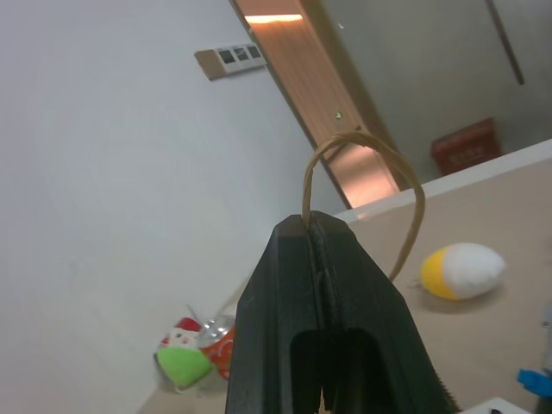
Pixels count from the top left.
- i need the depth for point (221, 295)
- Approximately 78.0 centimeters.
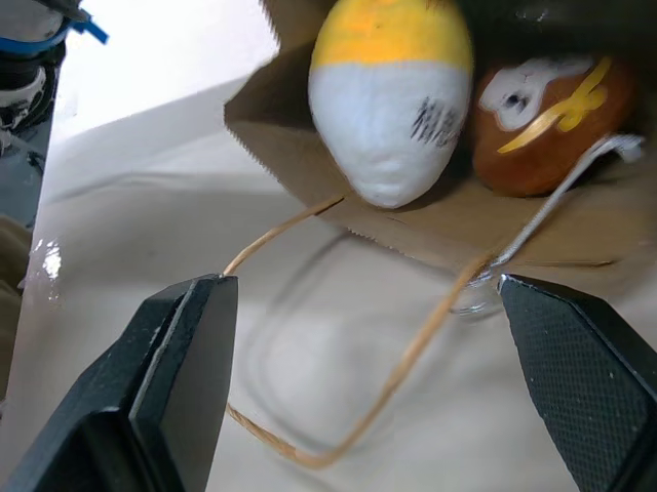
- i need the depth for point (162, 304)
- Approximately 7.3 centimeters.
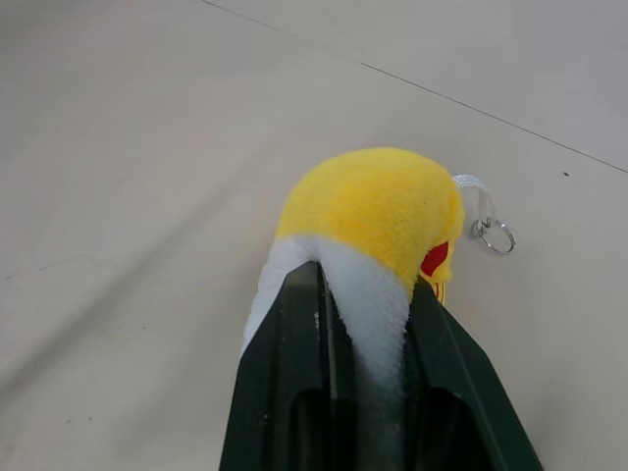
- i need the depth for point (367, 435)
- Approximately 6.1 centimeters.
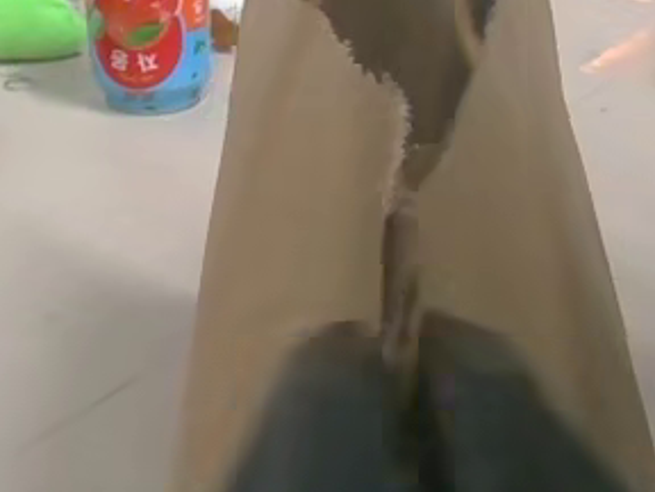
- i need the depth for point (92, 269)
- Approximately 35.2 centimeters.
